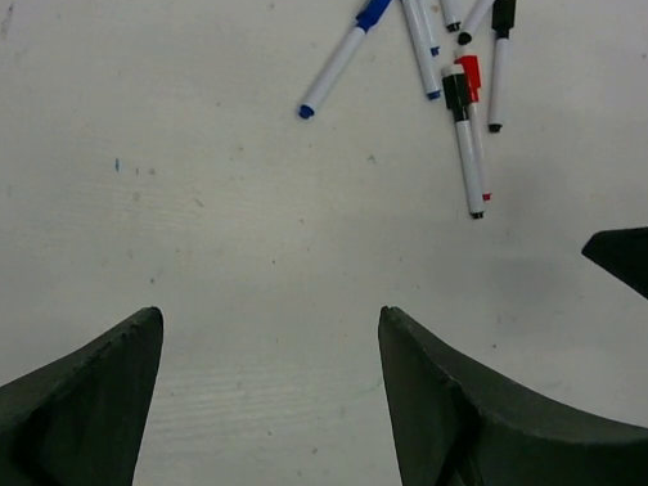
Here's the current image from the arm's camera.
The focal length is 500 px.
Query: Tell me: point (64,413) or point (121,127), which is nearer the camera?
Result: Point (64,413)
Query: Compute the norm of the vector from point (64,413) to point (363,269). Use m.
Result: 0.255 m
Query: hey which is further back, point (189,234) or point (397,481)
Result: Point (397,481)
Query: What's the range from the camera to point (323,261)? Use m.
Result: 0.314 m
Query: At what distance from the camera does point (363,269) appear? Use m.
Result: 0.328 m
Query: Say the depth of point (631,26). Use m.
Result: 0.464 m
